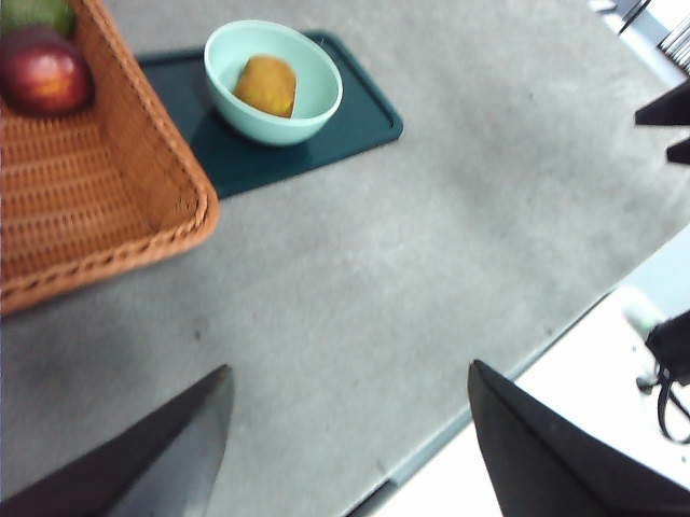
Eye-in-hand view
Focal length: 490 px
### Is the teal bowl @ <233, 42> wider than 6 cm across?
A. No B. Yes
B

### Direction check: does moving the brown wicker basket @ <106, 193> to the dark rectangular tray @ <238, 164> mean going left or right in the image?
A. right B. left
A

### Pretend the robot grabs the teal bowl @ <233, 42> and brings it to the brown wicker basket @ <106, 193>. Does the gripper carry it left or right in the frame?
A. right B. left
B

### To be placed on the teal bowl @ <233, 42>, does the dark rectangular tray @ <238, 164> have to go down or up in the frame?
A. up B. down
A

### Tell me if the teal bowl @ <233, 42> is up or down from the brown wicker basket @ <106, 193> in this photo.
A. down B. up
B

